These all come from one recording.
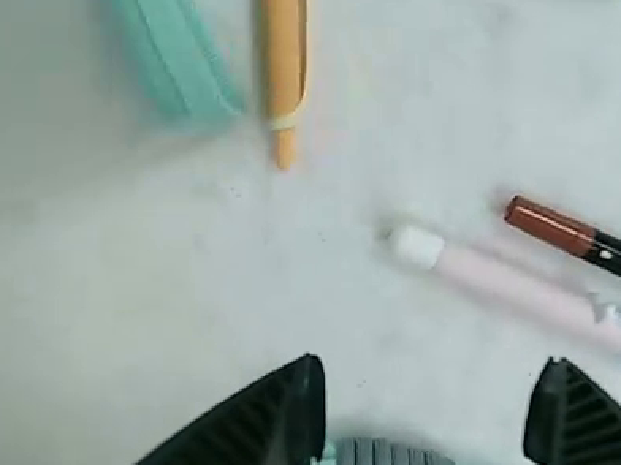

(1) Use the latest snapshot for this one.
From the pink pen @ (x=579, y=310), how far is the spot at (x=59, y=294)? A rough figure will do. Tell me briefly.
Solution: That's roughly 16 cm.
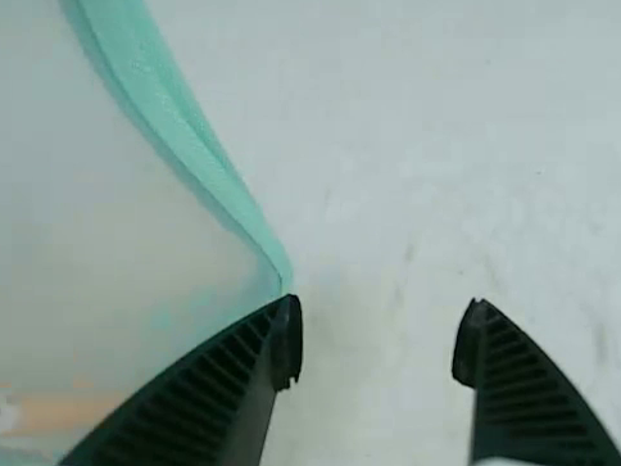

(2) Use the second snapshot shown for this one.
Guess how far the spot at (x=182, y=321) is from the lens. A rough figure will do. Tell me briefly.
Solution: 24 cm from the camera.
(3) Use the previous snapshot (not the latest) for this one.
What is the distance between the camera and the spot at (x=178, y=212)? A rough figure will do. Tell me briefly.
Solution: 22 cm, roughly.
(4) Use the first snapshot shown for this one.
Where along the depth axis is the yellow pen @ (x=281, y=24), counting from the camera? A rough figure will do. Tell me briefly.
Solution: Depth: 20 cm.
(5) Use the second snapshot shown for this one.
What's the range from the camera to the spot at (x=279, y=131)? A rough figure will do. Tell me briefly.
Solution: The depth is 28 cm.
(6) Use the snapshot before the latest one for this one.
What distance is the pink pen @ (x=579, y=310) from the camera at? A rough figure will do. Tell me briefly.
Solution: It's roughly 21 cm from the lens.
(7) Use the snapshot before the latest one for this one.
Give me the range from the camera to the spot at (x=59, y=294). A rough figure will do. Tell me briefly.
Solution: Depth: 23 cm.
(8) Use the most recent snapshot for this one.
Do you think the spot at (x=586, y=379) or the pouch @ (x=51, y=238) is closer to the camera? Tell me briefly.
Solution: It's the spot at (x=586, y=379).
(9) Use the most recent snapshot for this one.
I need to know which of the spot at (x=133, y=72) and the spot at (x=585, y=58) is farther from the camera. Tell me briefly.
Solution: The spot at (x=133, y=72), it's more distant.
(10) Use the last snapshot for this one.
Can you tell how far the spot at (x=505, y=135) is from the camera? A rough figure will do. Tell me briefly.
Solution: The camera is 25 cm from the spot at (x=505, y=135).
